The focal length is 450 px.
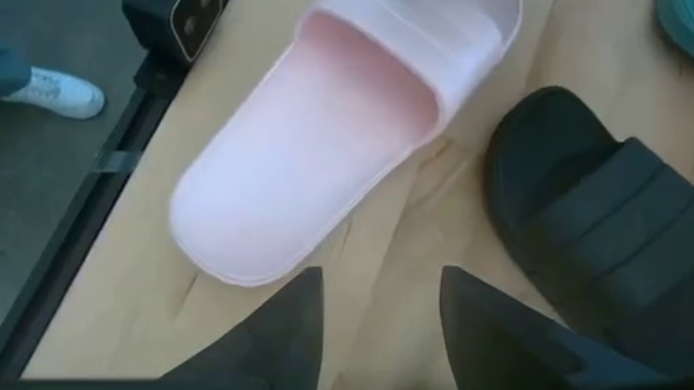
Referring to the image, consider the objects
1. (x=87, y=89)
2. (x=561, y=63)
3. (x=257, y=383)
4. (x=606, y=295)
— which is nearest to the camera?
(x=257, y=383)

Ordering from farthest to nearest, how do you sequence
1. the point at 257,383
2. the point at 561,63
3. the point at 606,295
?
the point at 561,63 → the point at 606,295 → the point at 257,383

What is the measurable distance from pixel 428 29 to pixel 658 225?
16.1 cm

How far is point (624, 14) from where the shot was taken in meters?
0.33

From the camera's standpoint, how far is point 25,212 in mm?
1073

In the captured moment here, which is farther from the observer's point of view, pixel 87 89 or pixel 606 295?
pixel 87 89

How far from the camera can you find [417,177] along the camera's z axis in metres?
0.28

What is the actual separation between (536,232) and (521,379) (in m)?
0.19

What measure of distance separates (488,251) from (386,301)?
72mm

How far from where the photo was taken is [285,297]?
8.6 centimetres

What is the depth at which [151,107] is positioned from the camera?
25.8 cm

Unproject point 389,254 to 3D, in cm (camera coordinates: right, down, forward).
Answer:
(2.5, 3.6, 26.5)

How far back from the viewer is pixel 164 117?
25.8 centimetres

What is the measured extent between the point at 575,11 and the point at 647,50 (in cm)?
6.1

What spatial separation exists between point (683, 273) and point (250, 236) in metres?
0.23

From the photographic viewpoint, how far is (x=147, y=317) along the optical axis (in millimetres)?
237

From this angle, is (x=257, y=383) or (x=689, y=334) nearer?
(x=257, y=383)

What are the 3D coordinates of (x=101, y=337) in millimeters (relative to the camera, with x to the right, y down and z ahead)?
(-129, 75, 231)

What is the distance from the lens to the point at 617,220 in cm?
23.1

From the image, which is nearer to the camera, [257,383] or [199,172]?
[257,383]

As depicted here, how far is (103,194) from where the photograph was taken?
0.24 m

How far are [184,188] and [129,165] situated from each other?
3.7 centimetres

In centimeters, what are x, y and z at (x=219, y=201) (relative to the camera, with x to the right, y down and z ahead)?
(-7.0, 0.4, 24.5)
